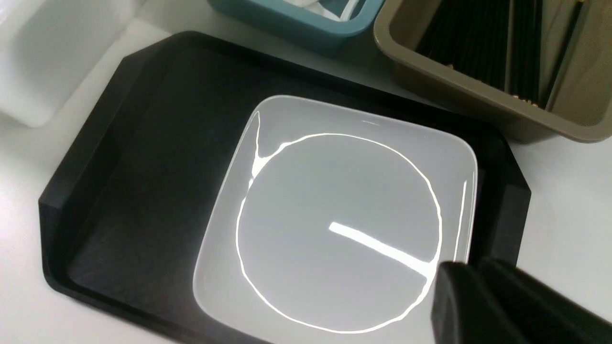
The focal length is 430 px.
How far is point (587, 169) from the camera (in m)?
0.457
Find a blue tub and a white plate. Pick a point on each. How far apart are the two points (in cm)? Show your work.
Blue tub: pixel (289, 22), depth ≈ 42.7 cm
White plate: pixel (343, 215), depth ≈ 42.3 cm
Difference in the image plane ≈ 19.7 cm
Depth difference = 42.7 - 42.3 = 0.4 cm
Straight-line distance = sqrt(difference in the image plane^2 + depth difference^2) = sqrt(19.7^2 + 0.4^2) = 19.7 cm
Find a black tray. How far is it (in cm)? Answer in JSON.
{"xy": [126, 203], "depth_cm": 43.1}
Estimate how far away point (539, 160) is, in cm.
46.1
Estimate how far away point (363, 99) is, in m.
0.470
